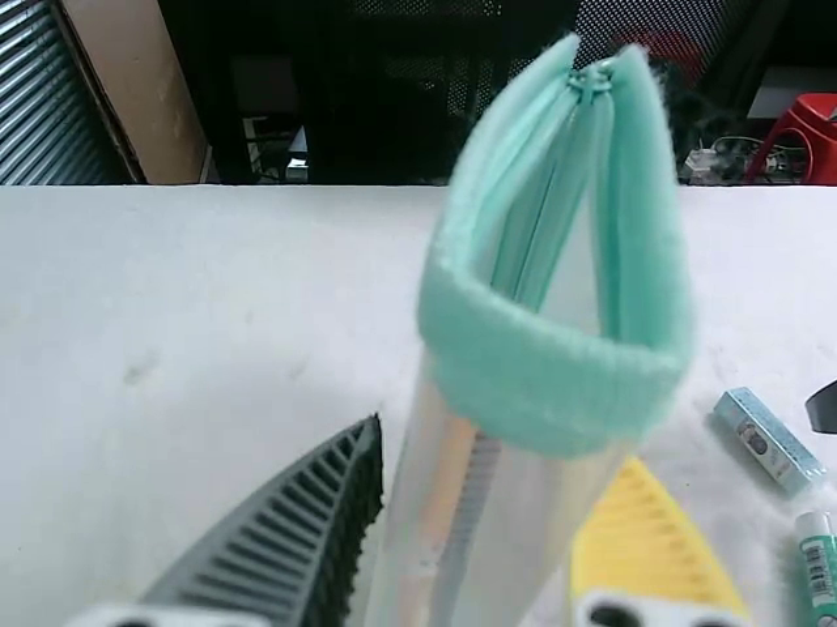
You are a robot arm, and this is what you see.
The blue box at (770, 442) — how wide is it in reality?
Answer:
2.1cm
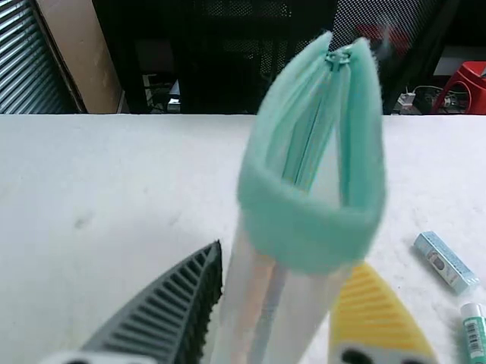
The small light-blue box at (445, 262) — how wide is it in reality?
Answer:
2.1cm
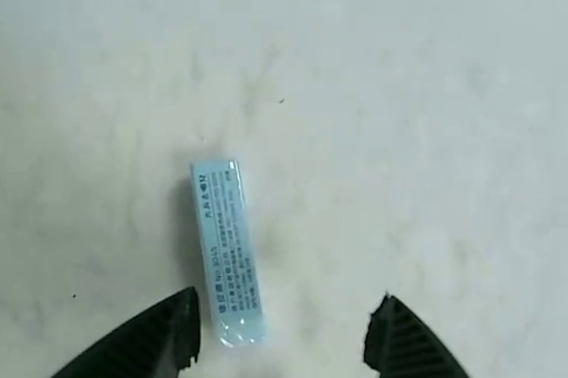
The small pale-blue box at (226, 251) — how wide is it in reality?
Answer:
1.6cm
